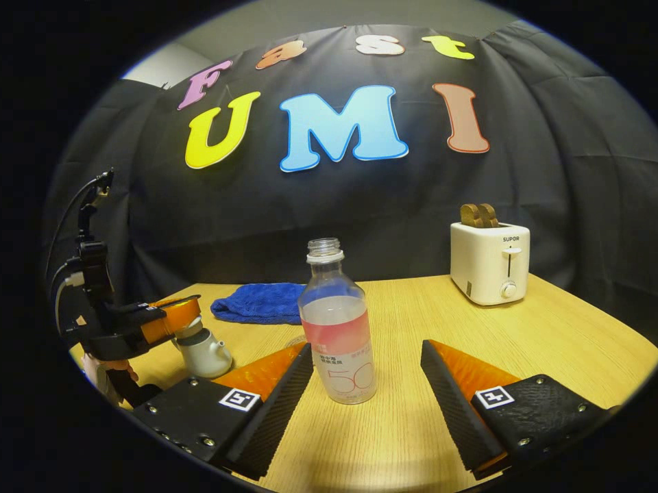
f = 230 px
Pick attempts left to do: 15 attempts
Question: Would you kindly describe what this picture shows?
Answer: A gripper reaches toward a clear plastic bottle on a table, with a toaster, a blue cloth and a white pot nearby, in front of a black curtain decorated with colourful letters.

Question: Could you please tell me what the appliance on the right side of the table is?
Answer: It is a white toaster with slices of bread in it.

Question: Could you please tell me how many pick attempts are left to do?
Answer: 15 attempts

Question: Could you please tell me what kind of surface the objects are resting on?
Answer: They are resting on a light wooden table.

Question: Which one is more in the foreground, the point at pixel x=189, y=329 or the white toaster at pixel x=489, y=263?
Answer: the point at pixel x=189, y=329

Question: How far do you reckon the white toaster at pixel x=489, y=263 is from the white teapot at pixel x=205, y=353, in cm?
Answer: about 45.2 centimetres

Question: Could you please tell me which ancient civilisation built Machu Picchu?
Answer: Machu Picchu was built by the Inca civilisation.

